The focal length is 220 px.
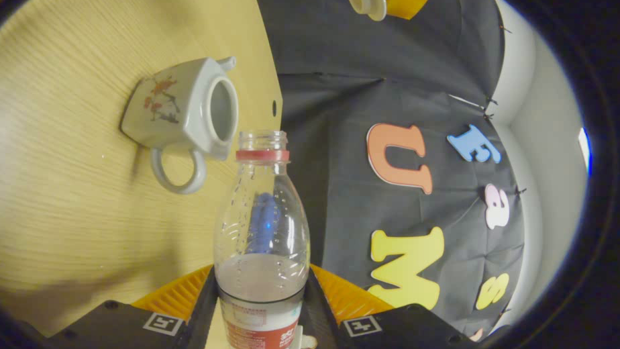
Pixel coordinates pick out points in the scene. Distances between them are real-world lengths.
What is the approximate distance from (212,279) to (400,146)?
90.3cm

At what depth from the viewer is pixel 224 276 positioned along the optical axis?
0.101 metres

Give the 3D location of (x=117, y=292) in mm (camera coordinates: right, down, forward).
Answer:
(-145, 111, 91)

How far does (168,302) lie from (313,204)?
65.1cm

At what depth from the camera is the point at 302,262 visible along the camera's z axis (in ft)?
0.378

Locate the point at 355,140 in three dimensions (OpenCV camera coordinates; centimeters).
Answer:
(18.6, -15.2, 84.2)

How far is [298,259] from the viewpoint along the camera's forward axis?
11.2 cm

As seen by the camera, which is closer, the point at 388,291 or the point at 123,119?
the point at 123,119

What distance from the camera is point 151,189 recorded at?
15.8 cm

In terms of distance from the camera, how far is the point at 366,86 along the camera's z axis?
101.2 centimetres

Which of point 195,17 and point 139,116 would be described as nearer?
point 139,116

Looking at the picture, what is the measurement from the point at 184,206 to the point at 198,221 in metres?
0.041

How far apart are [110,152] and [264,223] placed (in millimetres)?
132

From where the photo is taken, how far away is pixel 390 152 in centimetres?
83.9

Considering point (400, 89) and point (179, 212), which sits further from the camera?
point (400, 89)

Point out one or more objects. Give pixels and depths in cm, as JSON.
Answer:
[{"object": "lidless teapot", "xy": [182, 112], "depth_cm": 10.6}]

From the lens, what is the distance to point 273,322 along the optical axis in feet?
0.334

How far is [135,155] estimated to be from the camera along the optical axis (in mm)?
136
